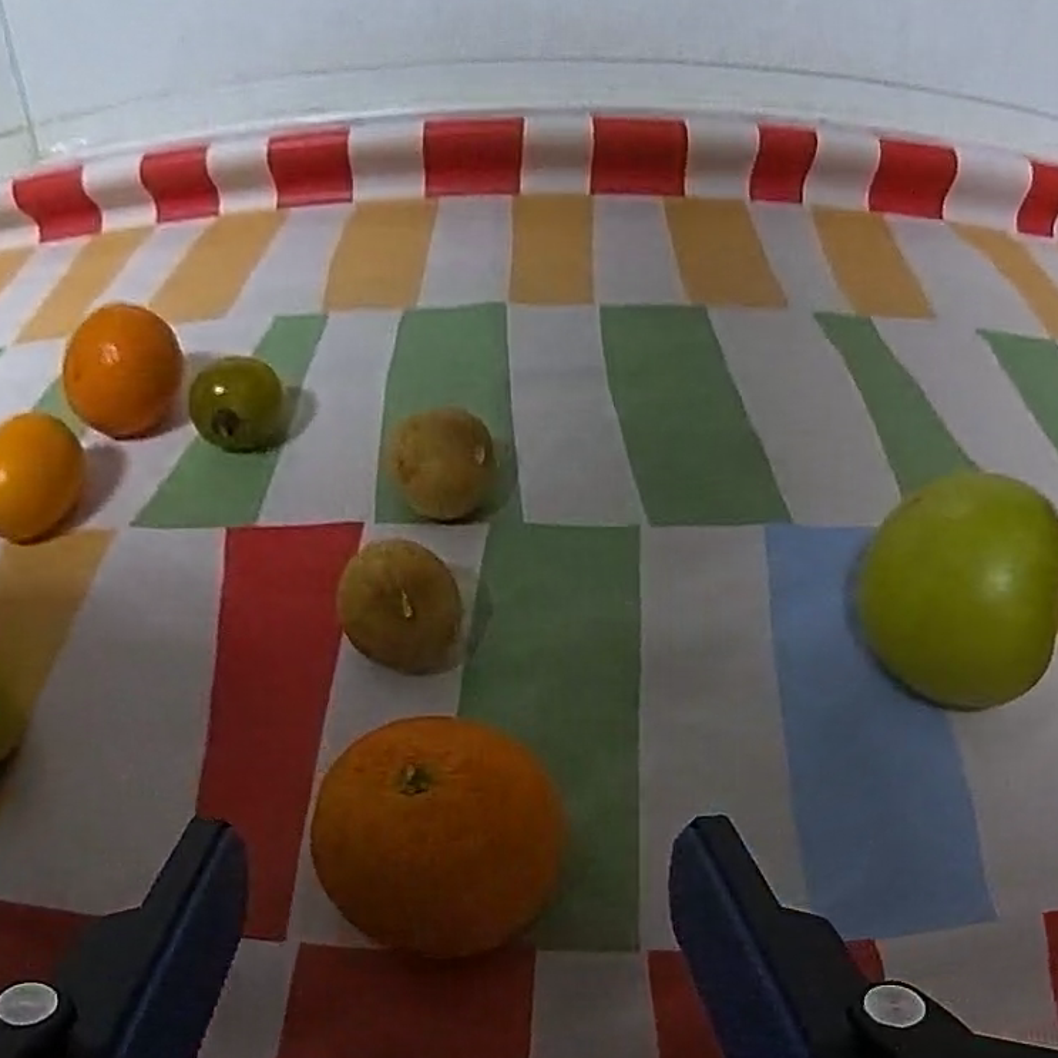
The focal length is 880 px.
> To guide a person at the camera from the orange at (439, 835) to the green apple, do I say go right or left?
Right.
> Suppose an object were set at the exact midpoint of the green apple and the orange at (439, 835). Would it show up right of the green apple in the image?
No.
